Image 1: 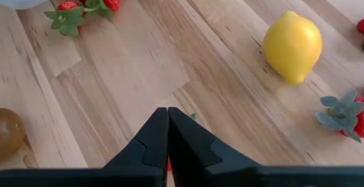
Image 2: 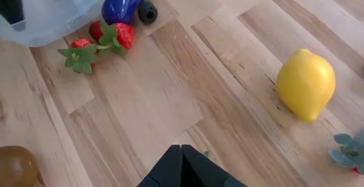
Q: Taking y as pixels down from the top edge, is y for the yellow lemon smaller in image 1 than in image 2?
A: yes
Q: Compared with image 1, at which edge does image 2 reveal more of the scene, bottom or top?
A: top
